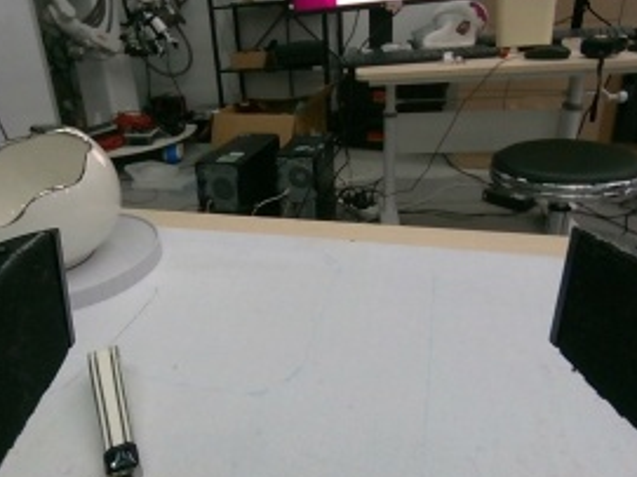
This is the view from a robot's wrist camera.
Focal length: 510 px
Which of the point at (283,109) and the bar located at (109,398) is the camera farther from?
point at (283,109)
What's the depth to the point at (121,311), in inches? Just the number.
14.2
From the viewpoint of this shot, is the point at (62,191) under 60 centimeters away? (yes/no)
yes
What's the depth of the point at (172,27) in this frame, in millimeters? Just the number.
3077
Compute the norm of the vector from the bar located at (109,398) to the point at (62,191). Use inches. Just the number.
6.4
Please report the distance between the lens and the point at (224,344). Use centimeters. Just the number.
32.5
